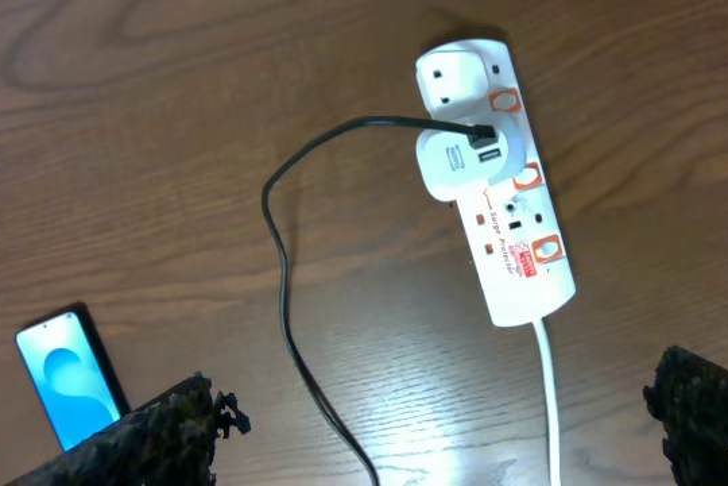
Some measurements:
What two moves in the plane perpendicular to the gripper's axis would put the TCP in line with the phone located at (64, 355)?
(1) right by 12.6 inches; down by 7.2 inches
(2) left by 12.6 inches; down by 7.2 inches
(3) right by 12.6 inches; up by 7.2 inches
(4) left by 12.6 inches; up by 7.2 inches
2
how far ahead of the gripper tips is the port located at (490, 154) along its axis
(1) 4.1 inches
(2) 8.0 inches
2
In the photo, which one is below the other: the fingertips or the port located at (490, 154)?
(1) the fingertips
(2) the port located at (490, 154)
1
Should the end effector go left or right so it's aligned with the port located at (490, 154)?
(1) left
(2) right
2
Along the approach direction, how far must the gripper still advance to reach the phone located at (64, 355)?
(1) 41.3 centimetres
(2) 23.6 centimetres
2
